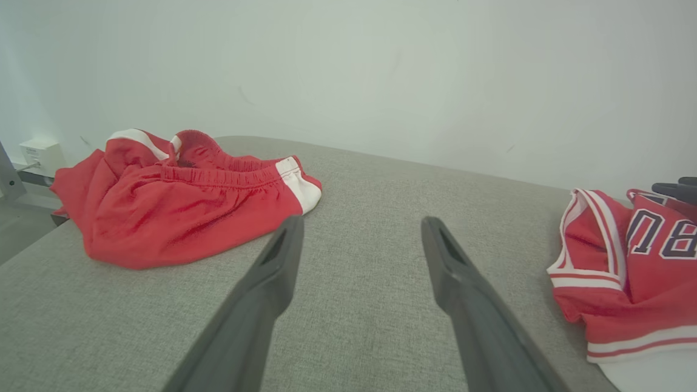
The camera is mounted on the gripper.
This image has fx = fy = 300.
Which is more close to camera, the spot at [398, 265] or the spot at [240, 57]?
Answer:
spot at [398, 265]
Who's closer to the camera, the spot at [88, 152] or the spot at [249, 182]?
Answer:
spot at [249, 182]
Tell me the distance between the spot at [240, 57] and the spot at [227, 124]. In cm, please. Just the number.
Answer:
14.8
What distance separates the spot at [398, 265] from the spot at [249, 182], in cm? Just the number.
Answer:
17.0
Range to the spot at [51, 264], in cm? Just the number.
Answer:
23.7
Along the viewing direction, how far away is the spot at [227, 124], in cm? Just the number.
Answer:
68.2
